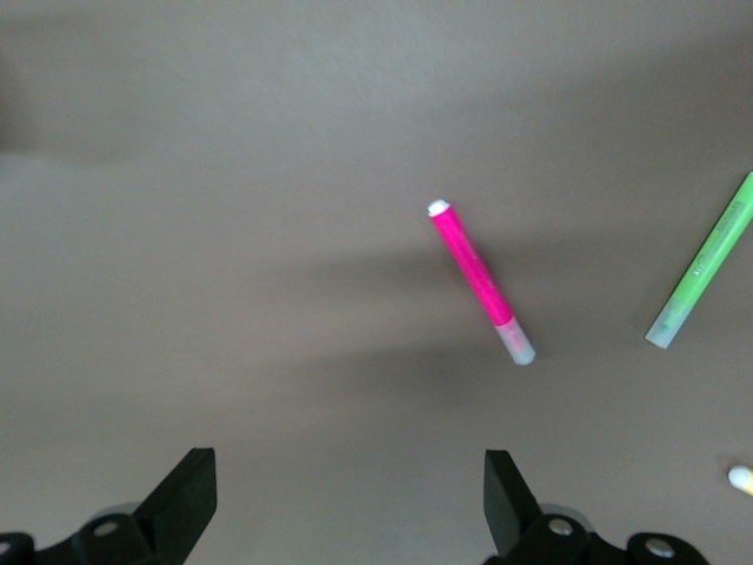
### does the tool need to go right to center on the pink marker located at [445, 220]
yes

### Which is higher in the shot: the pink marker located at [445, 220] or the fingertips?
the pink marker located at [445, 220]

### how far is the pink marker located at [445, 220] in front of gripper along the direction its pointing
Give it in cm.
approximately 14.5 cm

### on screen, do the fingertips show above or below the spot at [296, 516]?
above

